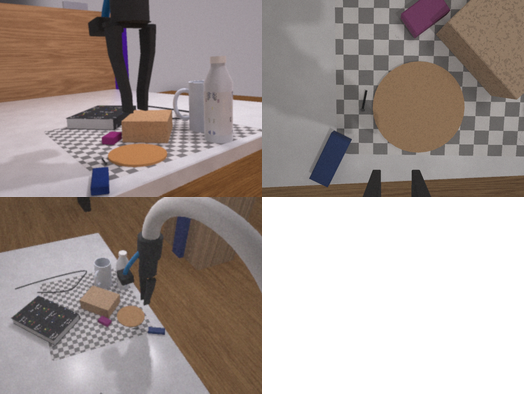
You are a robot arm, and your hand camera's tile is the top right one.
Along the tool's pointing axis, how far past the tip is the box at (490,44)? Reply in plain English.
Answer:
In the pointing direction, the distance still to close between the jaws and the box at (490,44) is 4.4 cm.
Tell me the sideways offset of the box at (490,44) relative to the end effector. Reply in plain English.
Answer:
For the fingers to line up with the box at (490,44), the hand should shift 8.2 cm right.
